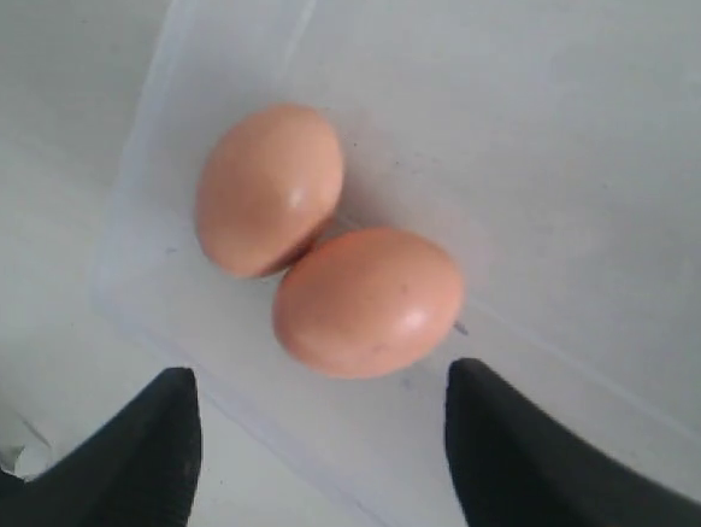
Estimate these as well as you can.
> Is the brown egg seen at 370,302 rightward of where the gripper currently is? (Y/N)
Y
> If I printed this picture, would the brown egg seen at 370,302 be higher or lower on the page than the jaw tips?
higher
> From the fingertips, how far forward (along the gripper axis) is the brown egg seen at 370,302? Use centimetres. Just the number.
4.6
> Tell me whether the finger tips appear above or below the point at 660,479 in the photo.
above
